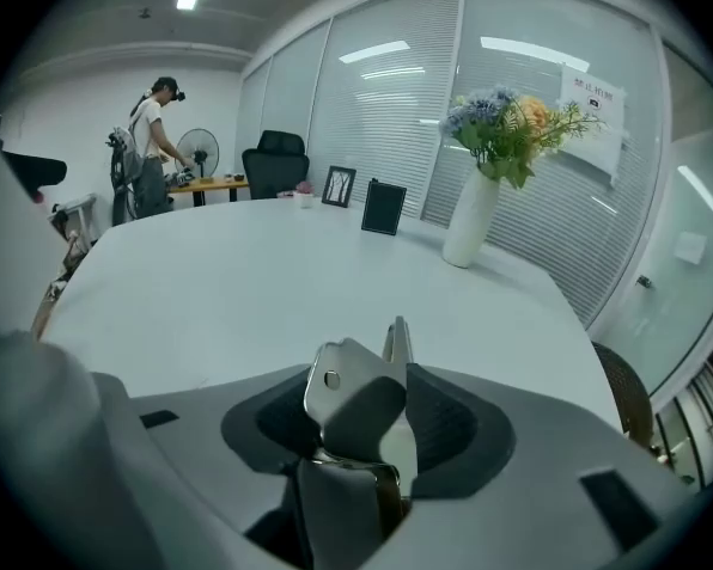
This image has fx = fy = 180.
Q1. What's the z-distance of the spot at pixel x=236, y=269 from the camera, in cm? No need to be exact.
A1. 20 centimetres.

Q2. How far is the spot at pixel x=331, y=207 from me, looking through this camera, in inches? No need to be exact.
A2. 25 inches.

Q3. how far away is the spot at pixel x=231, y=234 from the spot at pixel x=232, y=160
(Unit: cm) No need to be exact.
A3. 338 centimetres.

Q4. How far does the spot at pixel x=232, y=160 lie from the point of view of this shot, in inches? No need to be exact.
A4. 91 inches.

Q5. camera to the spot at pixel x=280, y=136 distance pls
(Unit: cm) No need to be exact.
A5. 100 centimetres.

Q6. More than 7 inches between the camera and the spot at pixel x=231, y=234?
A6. Yes.

